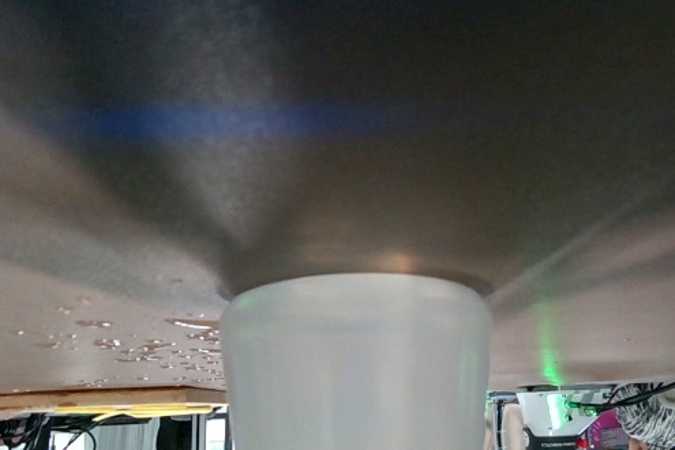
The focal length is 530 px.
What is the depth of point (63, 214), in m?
0.076
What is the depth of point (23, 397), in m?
0.503
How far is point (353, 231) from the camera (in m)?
0.088
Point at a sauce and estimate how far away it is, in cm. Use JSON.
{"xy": [359, 401], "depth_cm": 10.9}
